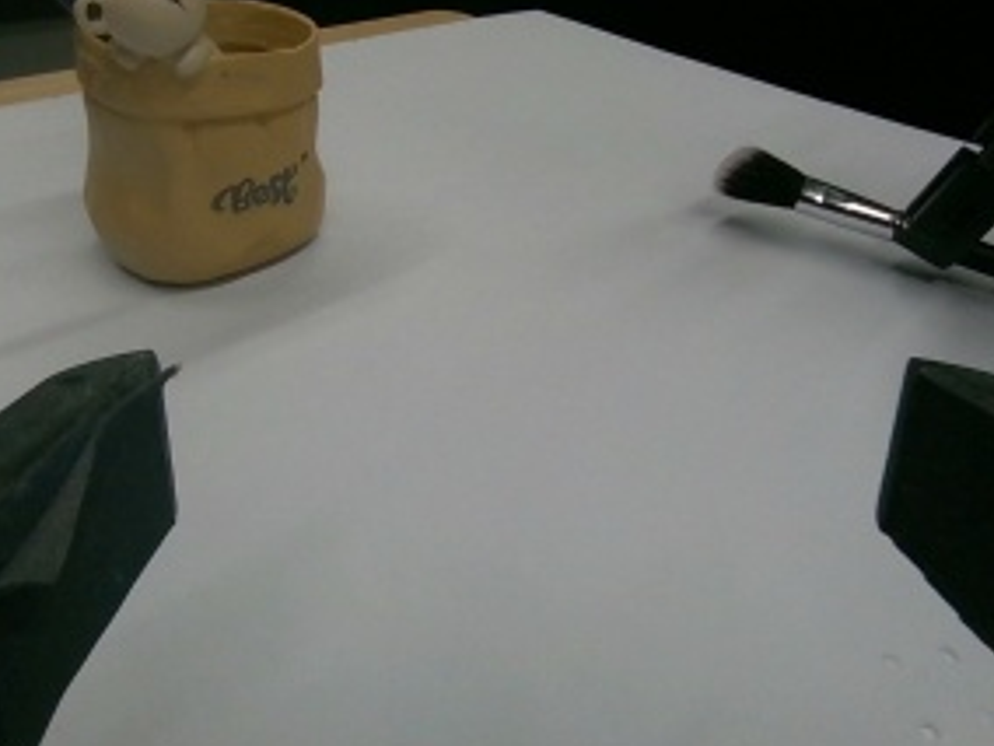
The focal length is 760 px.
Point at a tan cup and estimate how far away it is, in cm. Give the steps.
Location: (197, 138)
Endpoints: (90, 144), (318, 138)
Span in pixels = sqrt((318 - 90)^2 + (144 - 138)^2) = 228 px
Physical span: about 7.4 cm
Distance from the camera = focal length * physical span / span in pixels = 760 * 7.4 / 228 = 24.7 cm
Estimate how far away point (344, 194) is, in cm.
33.2
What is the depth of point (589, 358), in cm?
25.3
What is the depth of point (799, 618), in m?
0.18
